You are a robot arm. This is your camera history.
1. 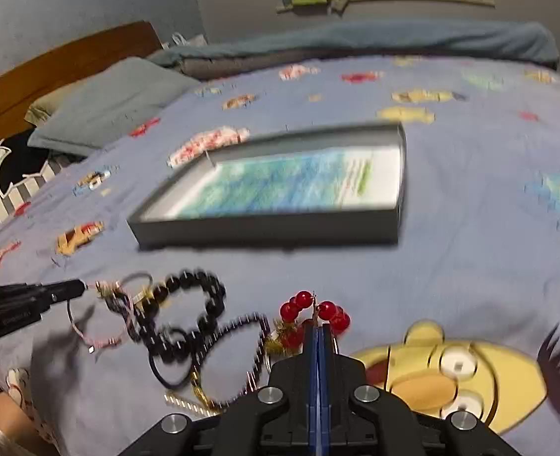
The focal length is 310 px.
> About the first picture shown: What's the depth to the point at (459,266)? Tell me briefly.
0.184 metres.
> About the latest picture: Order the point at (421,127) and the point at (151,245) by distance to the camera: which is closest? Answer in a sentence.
It looks like the point at (151,245) is nearer.
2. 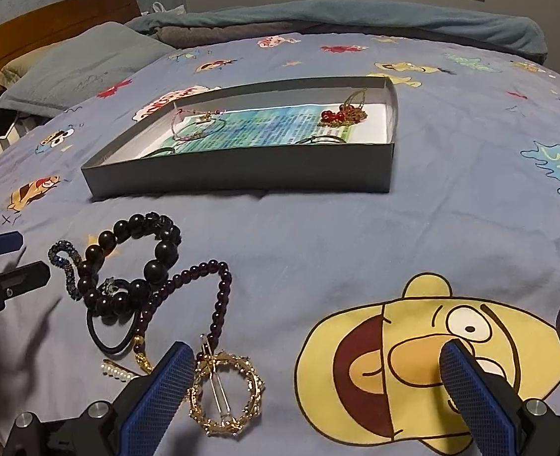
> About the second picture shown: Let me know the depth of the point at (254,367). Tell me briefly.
Looks like 0.129 metres.
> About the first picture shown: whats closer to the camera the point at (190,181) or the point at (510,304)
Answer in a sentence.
The nearer one is the point at (510,304).
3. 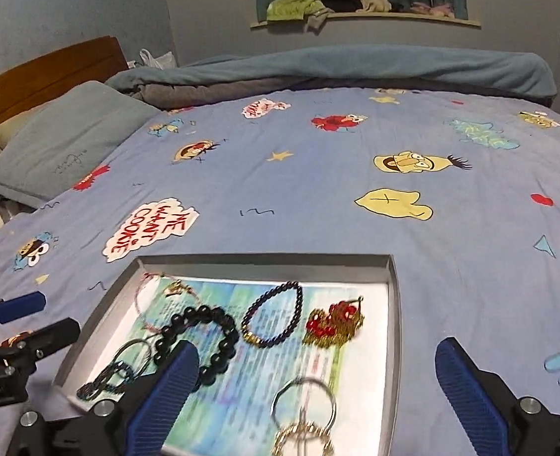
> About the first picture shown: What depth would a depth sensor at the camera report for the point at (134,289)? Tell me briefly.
Roughly 0.281 metres from the viewpoint.
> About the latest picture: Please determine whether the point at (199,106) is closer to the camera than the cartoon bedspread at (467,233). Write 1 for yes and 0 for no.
0
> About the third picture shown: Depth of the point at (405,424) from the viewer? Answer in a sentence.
The depth is 0.160 metres.
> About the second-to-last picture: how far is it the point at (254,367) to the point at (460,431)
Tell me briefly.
About 0.095 metres.
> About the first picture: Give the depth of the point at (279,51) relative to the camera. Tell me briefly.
Approximately 1.137 metres.
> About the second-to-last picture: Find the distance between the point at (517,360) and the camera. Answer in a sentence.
It's 0.097 metres away.
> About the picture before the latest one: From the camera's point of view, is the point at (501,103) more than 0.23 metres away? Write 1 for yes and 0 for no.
1
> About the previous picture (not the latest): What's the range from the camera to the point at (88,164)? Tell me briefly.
0.275 metres from the camera.
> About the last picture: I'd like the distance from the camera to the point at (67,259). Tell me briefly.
Somewhere near 0.432 metres.
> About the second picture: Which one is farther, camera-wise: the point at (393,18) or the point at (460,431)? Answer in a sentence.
I'd go with the point at (393,18).
